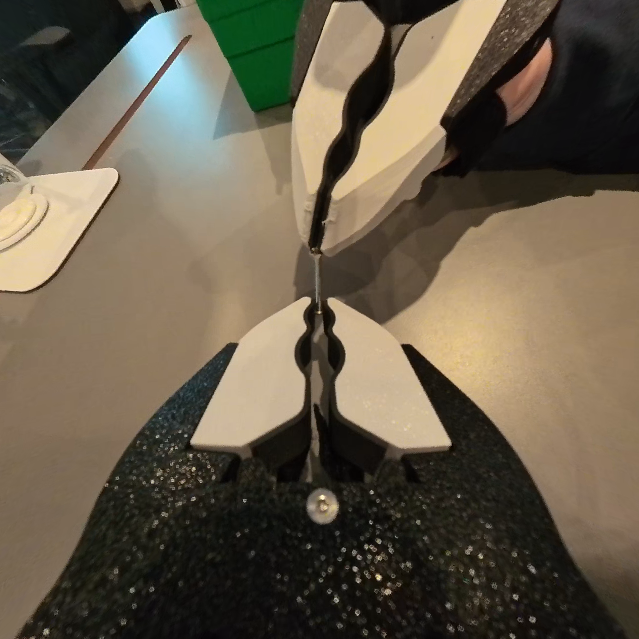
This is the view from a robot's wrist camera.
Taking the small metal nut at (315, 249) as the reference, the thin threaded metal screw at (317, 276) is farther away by 3.9 cm.
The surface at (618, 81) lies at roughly 13.4 cm from the camera.
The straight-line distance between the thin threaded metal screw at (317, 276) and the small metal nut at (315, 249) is 3.9 cm.
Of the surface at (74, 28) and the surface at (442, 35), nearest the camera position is the surface at (442, 35).
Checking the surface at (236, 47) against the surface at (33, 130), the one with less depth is the surface at (236, 47).
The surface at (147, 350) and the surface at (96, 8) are 131.4 cm apart.
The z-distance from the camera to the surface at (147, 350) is 19.4 cm.
